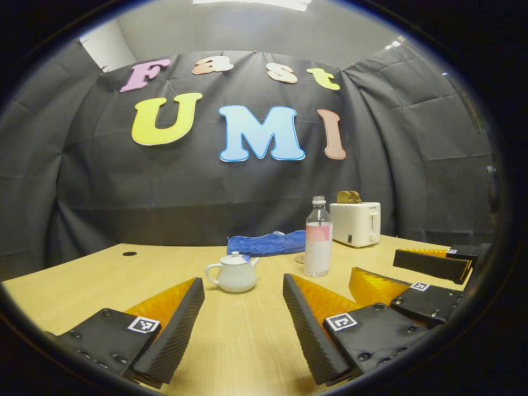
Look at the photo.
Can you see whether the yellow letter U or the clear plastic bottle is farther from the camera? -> yellow letter U
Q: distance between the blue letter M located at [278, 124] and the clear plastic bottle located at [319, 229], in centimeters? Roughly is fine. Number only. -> 60
